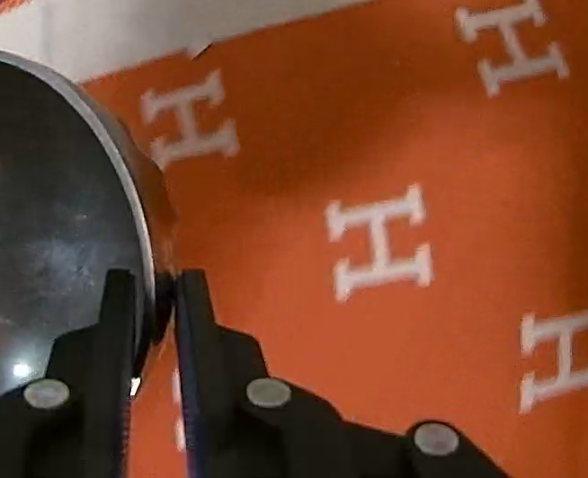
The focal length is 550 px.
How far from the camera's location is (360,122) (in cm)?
26.3

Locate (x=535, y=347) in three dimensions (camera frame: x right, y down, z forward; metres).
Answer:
(0.118, 0.055, 0.244)

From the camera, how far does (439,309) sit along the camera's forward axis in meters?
0.254

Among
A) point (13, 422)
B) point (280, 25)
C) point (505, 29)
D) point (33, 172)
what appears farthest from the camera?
point (280, 25)

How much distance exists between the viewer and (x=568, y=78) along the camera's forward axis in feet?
0.791

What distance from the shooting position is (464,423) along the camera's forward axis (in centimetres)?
25.0

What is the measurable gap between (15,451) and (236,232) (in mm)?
212

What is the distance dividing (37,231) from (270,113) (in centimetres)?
15.1

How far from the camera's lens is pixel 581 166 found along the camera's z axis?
0.789 feet

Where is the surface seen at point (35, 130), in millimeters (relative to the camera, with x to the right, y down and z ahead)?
(-71, -29, 137)

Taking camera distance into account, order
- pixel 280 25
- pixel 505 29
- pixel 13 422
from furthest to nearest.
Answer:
1. pixel 280 25
2. pixel 505 29
3. pixel 13 422

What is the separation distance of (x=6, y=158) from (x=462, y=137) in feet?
0.656

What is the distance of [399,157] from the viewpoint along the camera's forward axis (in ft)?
0.849

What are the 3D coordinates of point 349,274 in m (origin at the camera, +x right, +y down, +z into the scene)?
(0.027, 0.017, 0.263)

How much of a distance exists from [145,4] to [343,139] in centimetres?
14.0

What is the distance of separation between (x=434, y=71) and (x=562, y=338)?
14.3 cm

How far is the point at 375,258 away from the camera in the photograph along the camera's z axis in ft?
0.855

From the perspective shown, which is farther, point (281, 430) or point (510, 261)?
point (510, 261)

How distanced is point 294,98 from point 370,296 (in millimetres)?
104

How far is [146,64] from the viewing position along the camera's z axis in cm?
28.6

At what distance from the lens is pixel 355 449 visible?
79mm

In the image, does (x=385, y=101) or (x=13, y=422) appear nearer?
(x=13, y=422)
